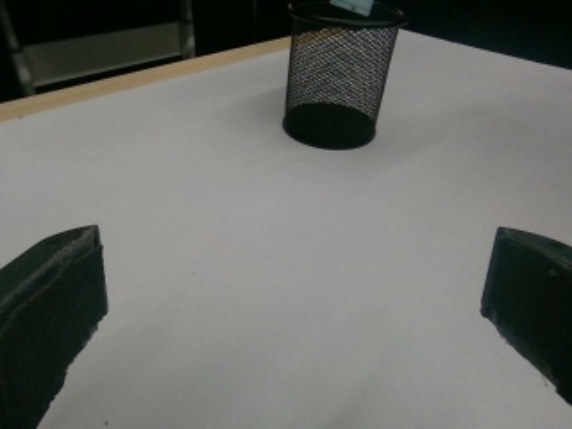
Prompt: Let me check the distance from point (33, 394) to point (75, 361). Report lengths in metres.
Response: It comes to 0.116 metres.

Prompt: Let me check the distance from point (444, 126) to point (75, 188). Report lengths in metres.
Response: It comes to 0.327 metres.

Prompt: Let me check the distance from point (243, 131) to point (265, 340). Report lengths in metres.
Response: It comes to 0.209 metres.

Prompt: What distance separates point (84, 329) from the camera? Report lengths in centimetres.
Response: Close to 7.6 centimetres.

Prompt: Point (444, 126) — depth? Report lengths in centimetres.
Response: 38.0 centimetres from the camera.

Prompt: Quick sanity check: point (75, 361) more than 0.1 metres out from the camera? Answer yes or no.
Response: yes

